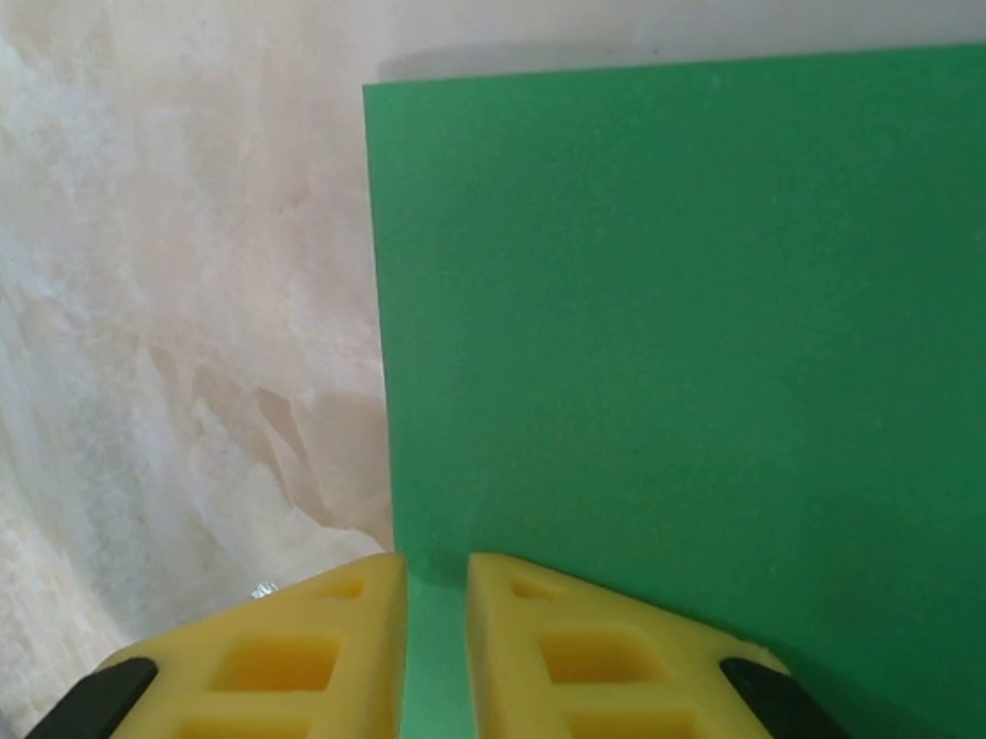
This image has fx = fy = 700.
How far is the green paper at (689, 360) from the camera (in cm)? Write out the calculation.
Physical span ~ 5.3 cm
Opposite edges: (683, 65), (696, 615)
Span in pixels = sqrt((696 - 683)**2 + (615 - 65)**2) = 550 px
Distance from the camera = focal length * physical span / span in pixels = 700 * 5.3 / 550 = 6.7 cm
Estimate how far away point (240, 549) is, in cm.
13.5
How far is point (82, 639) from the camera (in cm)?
22.3
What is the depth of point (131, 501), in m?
0.166
